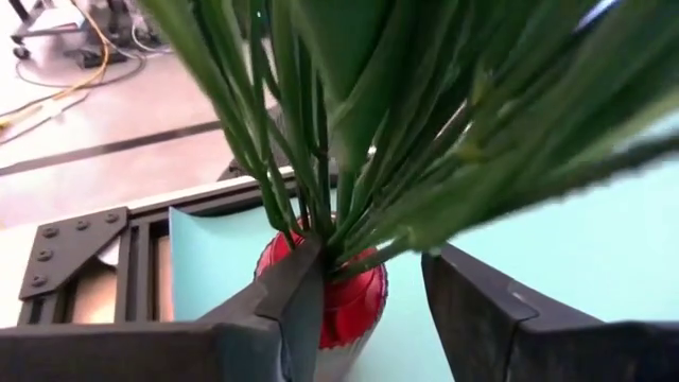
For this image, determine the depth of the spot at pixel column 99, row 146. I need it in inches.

62.2 inches

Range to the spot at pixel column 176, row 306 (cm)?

22.3 centimetres

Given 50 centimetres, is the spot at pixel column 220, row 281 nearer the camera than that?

yep

